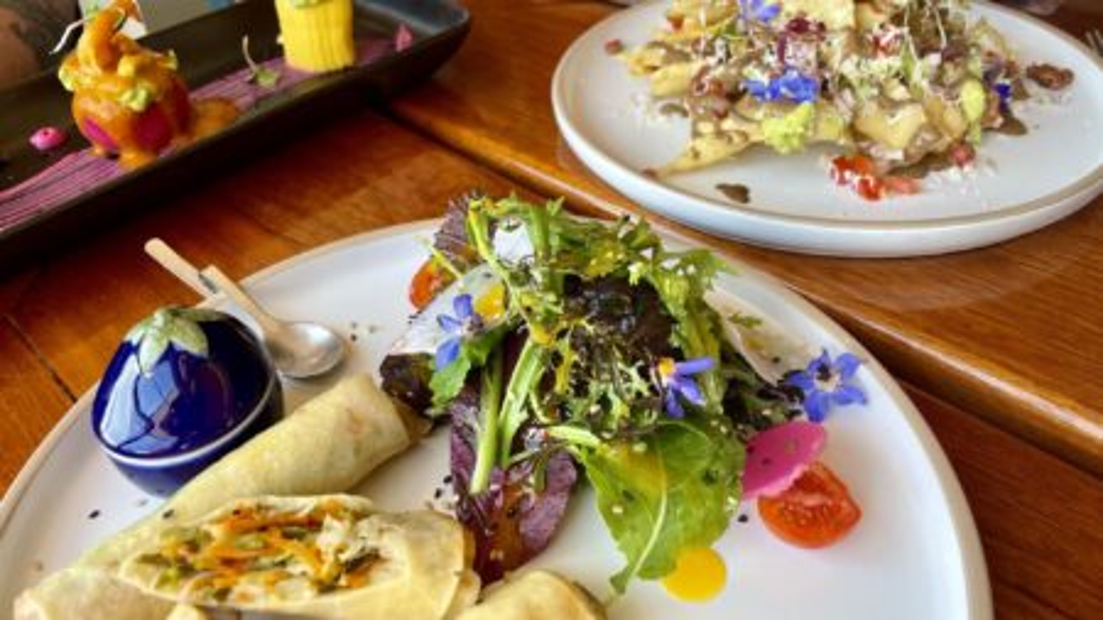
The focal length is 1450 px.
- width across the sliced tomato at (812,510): 2.6 cm
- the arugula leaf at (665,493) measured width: 4.0 cm
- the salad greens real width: 11.7 cm
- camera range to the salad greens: 40.3 cm
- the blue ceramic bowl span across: 5.3 cm
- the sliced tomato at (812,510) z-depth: 40.1 cm
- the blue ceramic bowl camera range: 40.5 cm
